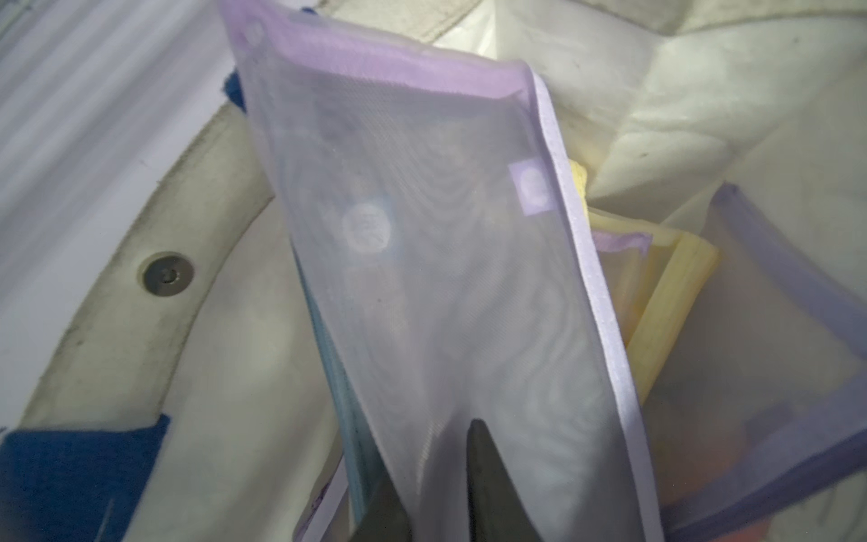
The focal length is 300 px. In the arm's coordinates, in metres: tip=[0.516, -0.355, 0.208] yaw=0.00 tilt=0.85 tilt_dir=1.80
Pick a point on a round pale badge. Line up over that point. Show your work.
Round pale badge: pixel (365, 222)
Spot straight below the gripper: (436, 438)
Gap right in the picture ≈ -0.018 m
Gap up in the picture ≈ 0.062 m
Picture right, in the arm's axes = (cos(yaw), sin(yaw)) = (cos(0.00), sin(0.00)) = (1.000, 0.000)
Picture up, in the arm's axes = (-sin(yaw), cos(yaw)) = (0.000, 1.000)
Move = gap right × picture right + gap up × picture up = -0.018 × (1.000, 0.000) + 0.062 × (0.000, 1.000) = (-0.018, 0.062) m
Target = tip + move = (0.516, -0.355) + (-0.018, 0.062) = (0.498, -0.293) m
Length of the move = √((-0.018)² + 0.062²) = 0.065 m
Lined up to begin with (within 0.02 m)? 0.065 ≥ 0.02, so no
